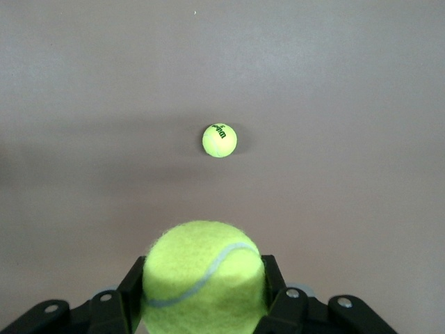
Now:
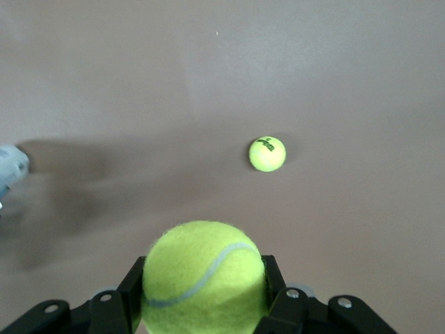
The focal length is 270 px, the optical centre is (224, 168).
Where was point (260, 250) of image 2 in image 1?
hidden
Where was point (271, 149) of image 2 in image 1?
[222, 135]
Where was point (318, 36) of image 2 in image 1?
[289, 40]
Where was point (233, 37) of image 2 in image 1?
[209, 21]
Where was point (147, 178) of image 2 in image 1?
[100, 139]
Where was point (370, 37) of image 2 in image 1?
[336, 53]
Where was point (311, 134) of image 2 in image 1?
[265, 131]
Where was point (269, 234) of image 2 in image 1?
[209, 218]
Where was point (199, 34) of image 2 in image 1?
[177, 9]
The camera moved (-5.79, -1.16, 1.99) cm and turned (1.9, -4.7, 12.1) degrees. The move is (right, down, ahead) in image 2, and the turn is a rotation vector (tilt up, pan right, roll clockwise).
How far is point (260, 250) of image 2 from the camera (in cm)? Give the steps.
Match in image 1: hidden, so can't triangulate
Depth ≈ 61.4 cm
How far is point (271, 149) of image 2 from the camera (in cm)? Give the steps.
Match in image 1: (222, 135)
Lens distortion: small
Corrected for the turn = (222, 135) rotated by (-1.9, 4.7, -12.1) degrees = (238, 143)
Disparity in x = 238 - 271 = -33 px
Pixels from centre = 238 - 224 = 14 px
Depth = (focal length · move right - pixels from centre · move ahead) / disparity = (270 · (-5.79) - 14 · 1.99) / (-33) = (-1563.3 - 27.86) / (-33) = -1591.16 / (-33) = 48.2 cm
